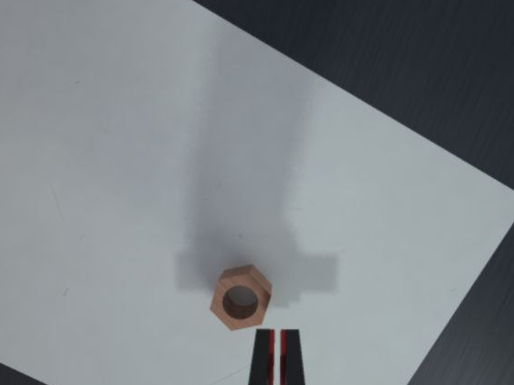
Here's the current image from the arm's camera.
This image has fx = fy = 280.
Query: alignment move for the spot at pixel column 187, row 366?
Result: 6.1 cm to the left, 4.3 cm down
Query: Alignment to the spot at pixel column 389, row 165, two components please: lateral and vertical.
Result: 6.8 cm to the right, 8.8 cm up
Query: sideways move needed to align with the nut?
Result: 2.4 cm to the left
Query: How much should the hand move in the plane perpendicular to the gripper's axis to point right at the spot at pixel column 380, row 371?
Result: 6.9 cm to the right, 4.9 cm down
